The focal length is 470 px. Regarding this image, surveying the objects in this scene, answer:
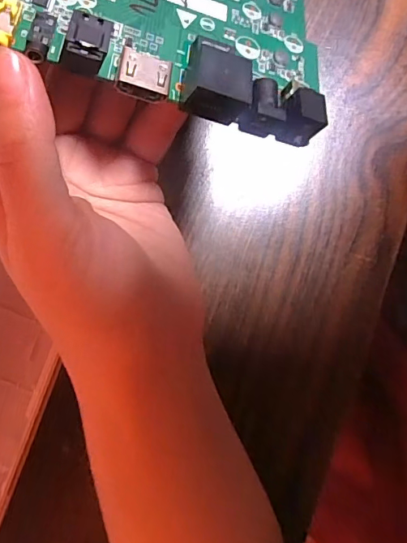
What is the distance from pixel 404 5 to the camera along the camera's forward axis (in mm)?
251

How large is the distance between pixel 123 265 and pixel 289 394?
0.14 m

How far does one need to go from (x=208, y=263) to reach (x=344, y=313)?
2.61 inches

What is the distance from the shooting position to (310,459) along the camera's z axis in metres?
0.24

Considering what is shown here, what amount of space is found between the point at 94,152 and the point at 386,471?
0.31m

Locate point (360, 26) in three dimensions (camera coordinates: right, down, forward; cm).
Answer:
(8.2, -13.2, 24.8)

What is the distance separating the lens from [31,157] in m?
0.11

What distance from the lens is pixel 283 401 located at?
9.49 inches

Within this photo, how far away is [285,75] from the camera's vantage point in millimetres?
149

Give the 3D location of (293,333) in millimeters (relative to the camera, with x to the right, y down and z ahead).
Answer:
(37, 23, 243)

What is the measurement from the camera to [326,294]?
0.24m

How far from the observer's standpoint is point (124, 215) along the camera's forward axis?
16.4cm

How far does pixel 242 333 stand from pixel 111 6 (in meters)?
0.16

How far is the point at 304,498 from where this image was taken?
0.24 metres

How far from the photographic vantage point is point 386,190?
0.816 feet

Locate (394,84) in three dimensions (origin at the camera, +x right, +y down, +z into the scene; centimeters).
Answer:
(9.5, -9.9, 25.0)
